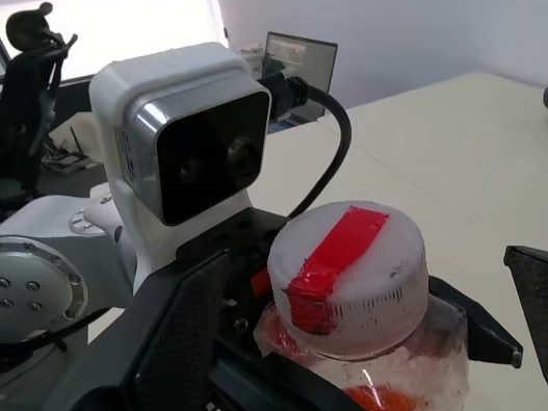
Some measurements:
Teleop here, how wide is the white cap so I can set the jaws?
38 millimeters.
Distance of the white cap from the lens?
99 millimeters.
